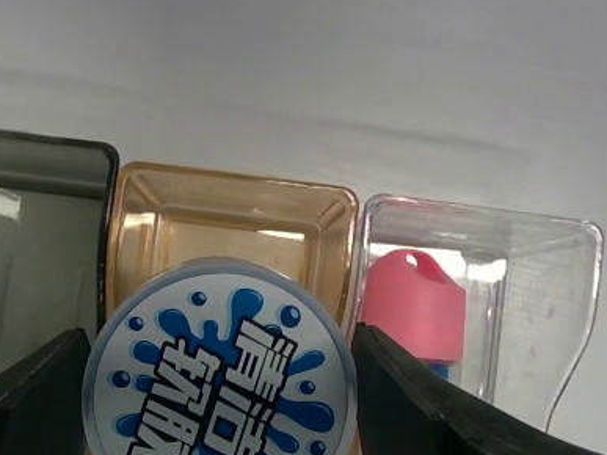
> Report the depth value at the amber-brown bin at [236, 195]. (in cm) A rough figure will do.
22 centimetres
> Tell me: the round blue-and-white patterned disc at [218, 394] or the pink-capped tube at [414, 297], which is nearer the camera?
The round blue-and-white patterned disc
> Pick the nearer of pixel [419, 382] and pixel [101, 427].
Pixel [419, 382]
